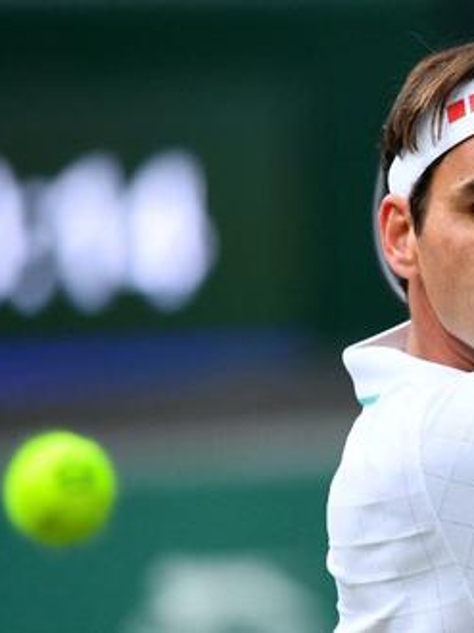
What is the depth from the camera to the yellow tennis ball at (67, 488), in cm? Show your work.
Edge pixels: (1, 489), (118, 489)
Actual size across the line of sight ≈ 26.1 cm
Size in pixels = 118 − 1 = 117 px
Focal length ≈ 4640 px
Distance = focal length × actual size / size in pixels = 4640 × 26.1 / 117 = 1035.1 cm
